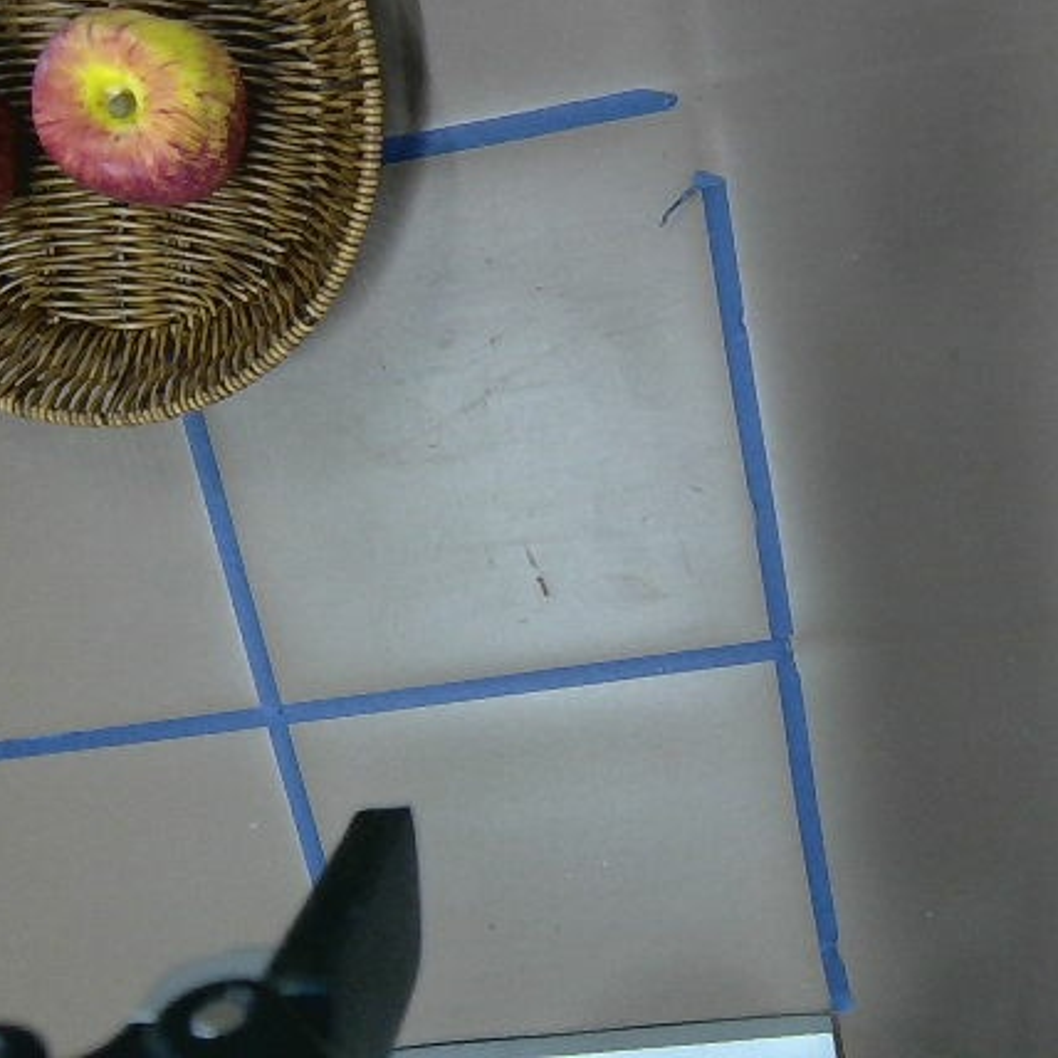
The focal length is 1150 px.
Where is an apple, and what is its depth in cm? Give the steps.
Location: (139, 95)
Endpoints: (139, 11), (139, 203)
Apparent size = 203 − 11 = 192 px
Actual size ≈ 6.5 cm
Distance from the camera = focal length × actual size / apparent size = 1150 × 6.5 / 192 = 38.9 cm
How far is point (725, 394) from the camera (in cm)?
47.3
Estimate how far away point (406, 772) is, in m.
0.527
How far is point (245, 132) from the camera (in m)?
0.439
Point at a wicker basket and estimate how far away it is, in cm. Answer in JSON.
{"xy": [90, 310], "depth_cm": 47.7}
